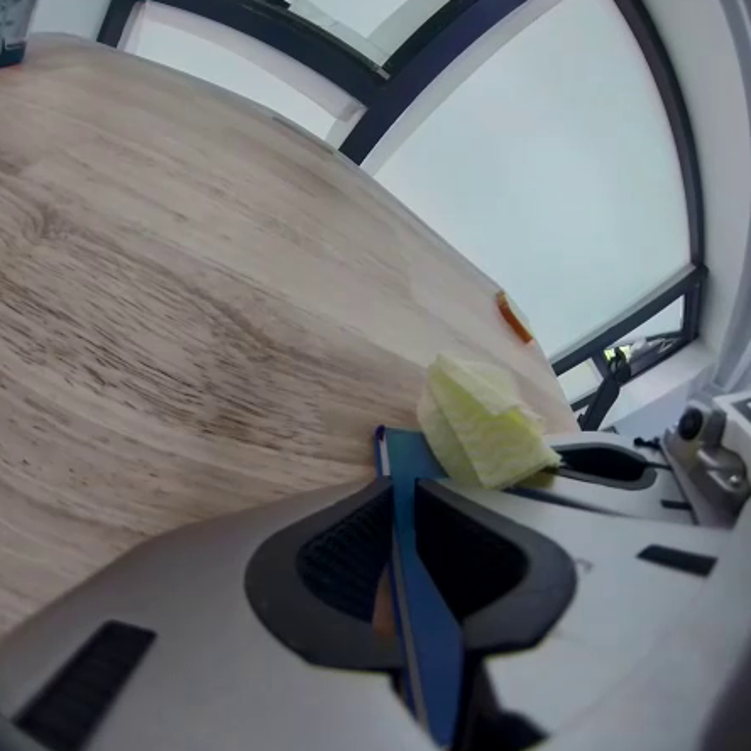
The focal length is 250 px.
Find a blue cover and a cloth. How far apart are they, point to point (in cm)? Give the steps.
Blue cover: pixel (418, 587), depth: about 9.6 cm
Cloth: pixel (481, 423), depth: about 11.0 cm
Difference in the image plane: about 8.5 cm
Depth difference = 11.0 - 9.6 = 1.4 cm
Distance = sqrt(difference in the image plane^2 + depth difference^2) = sqrt(8.5^2 + 1.4^2) = 8.6 cm
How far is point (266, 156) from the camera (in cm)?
20.6
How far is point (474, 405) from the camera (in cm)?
11.4
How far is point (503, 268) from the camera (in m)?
1.025
